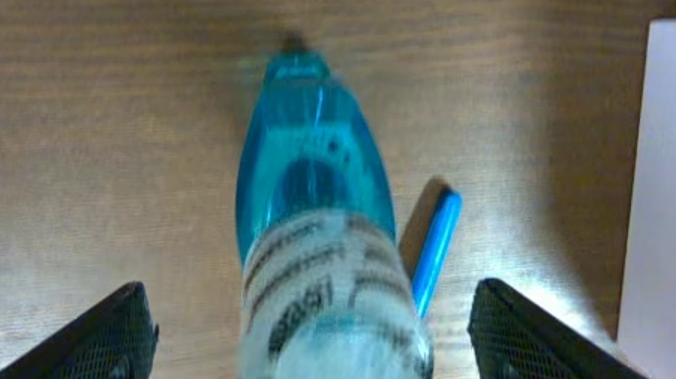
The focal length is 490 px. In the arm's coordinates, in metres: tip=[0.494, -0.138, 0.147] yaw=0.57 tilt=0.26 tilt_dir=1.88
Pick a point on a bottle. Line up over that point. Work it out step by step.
Bottle: pixel (335, 342)
Going straight down, the gripper lands at: (312, 306)
Offset right in the picture: about 0.002 m
Offset up in the picture: about 0.008 m (measured parallel to the ground, though from here the point appears below the landing spot)
Picture right, in the arm's axes = (cos(yaw), sin(yaw)) = (cos(0.57), sin(0.57)) = (0.842, 0.540)
Picture up, in the arm's axes = (-sin(yaw), cos(yaw)) = (-0.540, 0.842)
Move = offset right * picture right + offset up * picture up = 0.002 * (0.842, 0.540) + 0.008 * (-0.540, 0.842) = (-0.003, 0.008) m
New position = tip + move = (0.494, -0.138) + (-0.003, 0.008) = (0.491, -0.130) m
Distance to move = sqrt((-0.003)^2 + 0.008^2) = 0.009 m
Lined up to begin with (within 0.02 m)? 0.009 < 0.02, so yes
